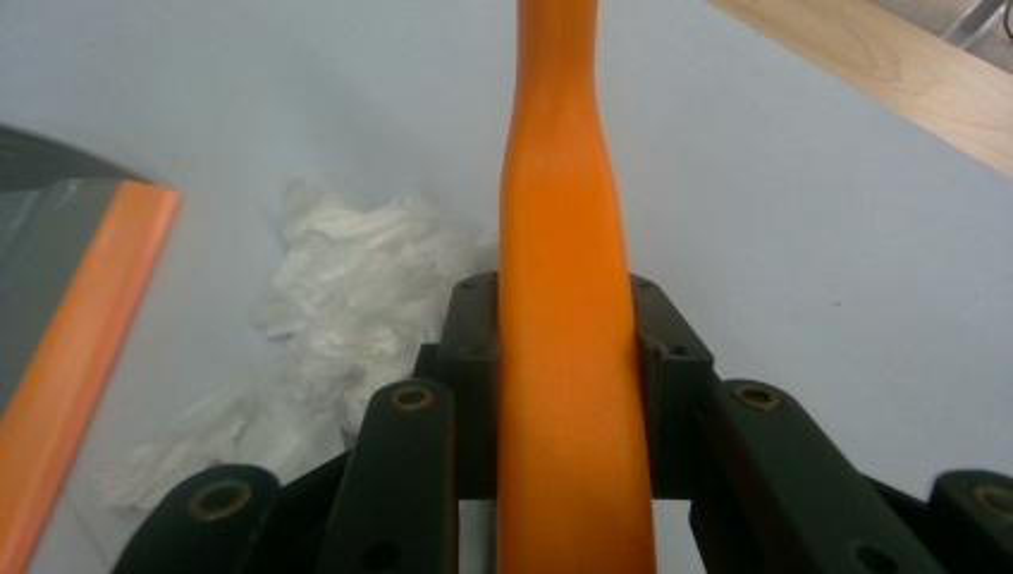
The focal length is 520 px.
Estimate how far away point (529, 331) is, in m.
0.09
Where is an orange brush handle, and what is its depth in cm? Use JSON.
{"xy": [574, 479], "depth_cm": 7.3}
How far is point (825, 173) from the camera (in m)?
0.19
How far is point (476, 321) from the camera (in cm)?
8.8
